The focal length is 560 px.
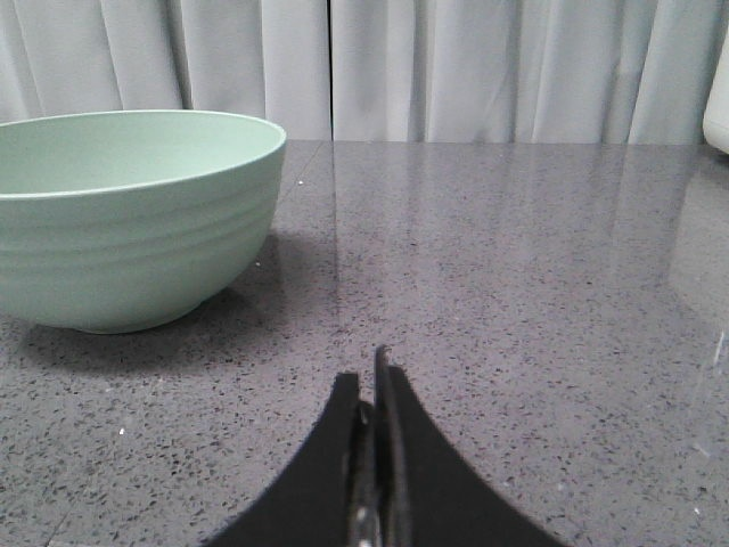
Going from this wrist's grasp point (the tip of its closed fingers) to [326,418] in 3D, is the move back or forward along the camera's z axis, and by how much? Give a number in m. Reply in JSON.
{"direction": "back", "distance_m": 0.024}

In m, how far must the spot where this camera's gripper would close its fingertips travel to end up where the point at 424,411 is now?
0.025

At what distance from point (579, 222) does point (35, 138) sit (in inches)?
15.82

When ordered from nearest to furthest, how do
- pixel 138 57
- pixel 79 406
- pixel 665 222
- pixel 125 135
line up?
pixel 79 406 → pixel 125 135 → pixel 665 222 → pixel 138 57

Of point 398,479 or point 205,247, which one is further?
point 205,247

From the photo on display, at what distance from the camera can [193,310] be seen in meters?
0.328

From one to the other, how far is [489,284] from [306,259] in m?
0.127

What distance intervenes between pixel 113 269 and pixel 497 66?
1.886 feet

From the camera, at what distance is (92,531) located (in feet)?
0.630

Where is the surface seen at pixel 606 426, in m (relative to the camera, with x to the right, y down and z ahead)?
(0.103, 0.070, 0.238)

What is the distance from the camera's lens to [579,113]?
2.319 ft

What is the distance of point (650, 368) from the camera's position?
0.275 m

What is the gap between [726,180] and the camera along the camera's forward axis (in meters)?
0.566

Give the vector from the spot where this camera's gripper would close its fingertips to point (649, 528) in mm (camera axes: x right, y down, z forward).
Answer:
(95, 59, 75)

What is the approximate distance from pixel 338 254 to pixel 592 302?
17.1cm

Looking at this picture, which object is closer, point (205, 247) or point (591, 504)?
point (591, 504)

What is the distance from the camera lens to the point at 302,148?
0.700 meters

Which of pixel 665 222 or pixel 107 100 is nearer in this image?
pixel 665 222

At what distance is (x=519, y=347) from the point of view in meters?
0.293

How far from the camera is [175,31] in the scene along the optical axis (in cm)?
71.9

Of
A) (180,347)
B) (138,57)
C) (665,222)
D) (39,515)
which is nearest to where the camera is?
(39,515)

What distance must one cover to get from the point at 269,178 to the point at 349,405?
0.208 metres

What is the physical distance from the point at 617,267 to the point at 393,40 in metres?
0.434

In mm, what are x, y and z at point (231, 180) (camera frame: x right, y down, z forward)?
(-59, -36, 257)

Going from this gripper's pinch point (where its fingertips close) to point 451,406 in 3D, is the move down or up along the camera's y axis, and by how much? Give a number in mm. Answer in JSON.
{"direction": "down", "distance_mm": 33}

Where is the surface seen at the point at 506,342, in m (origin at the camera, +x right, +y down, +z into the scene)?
(0.077, 0.043, 0.297)

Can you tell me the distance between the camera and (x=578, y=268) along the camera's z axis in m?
0.380
